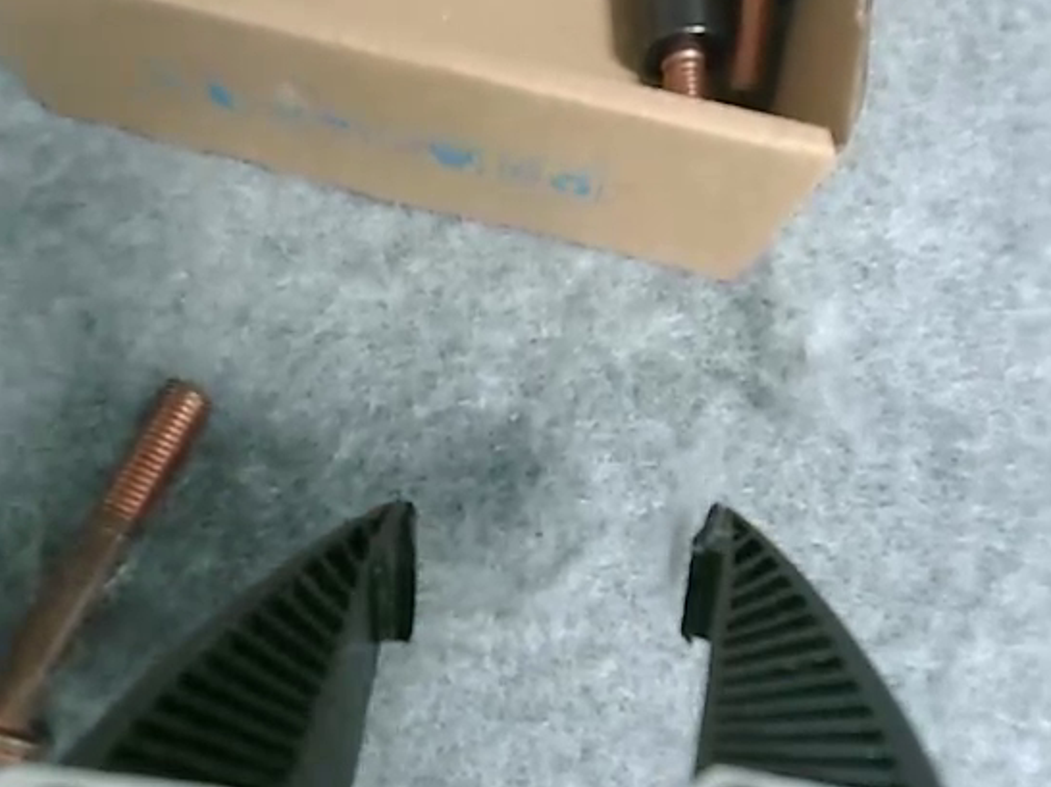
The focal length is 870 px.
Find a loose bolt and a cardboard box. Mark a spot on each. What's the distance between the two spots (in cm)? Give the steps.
Loose bolt: pixel (81, 564), depth ≈ 15.4 cm
Cardboard box: pixel (418, 95), depth ≈ 14.5 cm
Gap across the image ≈ 10.0 cm
Depth gap = 15.4 − 14.5 = 0.9 cm
Straight-line distance = √(gap across the image² + depth gap²) = √(10.0² + 0.9²) = 10.0 cm
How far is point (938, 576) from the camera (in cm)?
16.3
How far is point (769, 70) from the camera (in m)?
0.187
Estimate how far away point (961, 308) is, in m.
0.180
